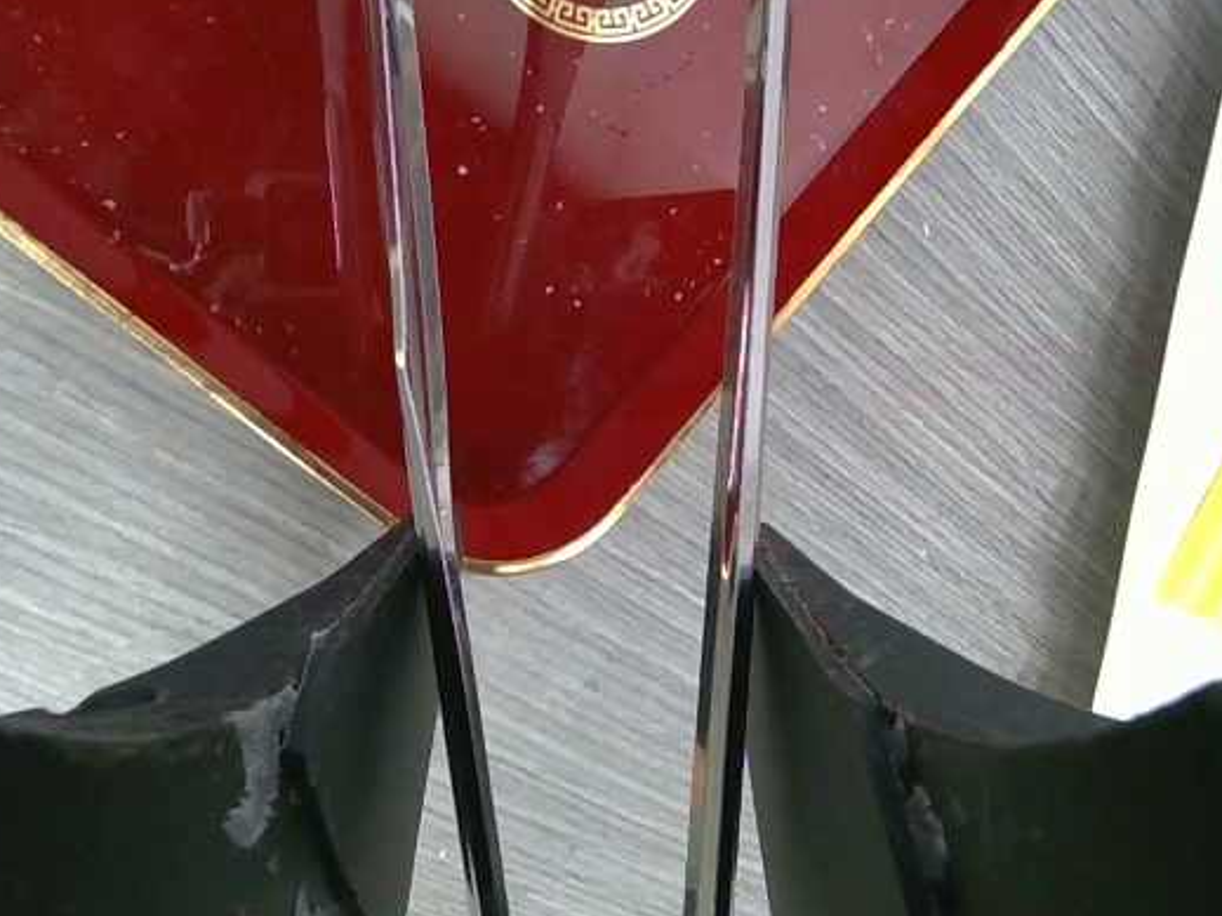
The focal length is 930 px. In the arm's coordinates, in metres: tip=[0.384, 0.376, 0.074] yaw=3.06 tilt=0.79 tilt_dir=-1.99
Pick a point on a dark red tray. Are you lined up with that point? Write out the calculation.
Dark red tray: pixel (114, 52)
Where the gripper would land if lowered vertically: (519, 482)
Error right in the image ≈ -0.073 m
Error up in the image ≈ 0.079 m
Image right, in the arm's axes = (cos(yaw), sin(yaw)) = (cos(3.06), sin(3.06)) = (-0.997, 0.082)
Image up, in the arm's axes = (-sin(yaw), cos(yaw)) = (-0.082, -0.997)
Move = error right × image right + error up × image up = -0.073 × (-0.997, 0.082) + 0.079 × (-0.082, -0.997) = (0.066, -0.085) m
Goal = tip + move = (0.384, 0.376) + (0.066, -0.085) = (0.450, 0.291) m
Length of the move = √(0.066² + (-0.085)²) = 0.108 m
Lined up (within 0.02 m)? 0.108 ≥ 0.02, so no
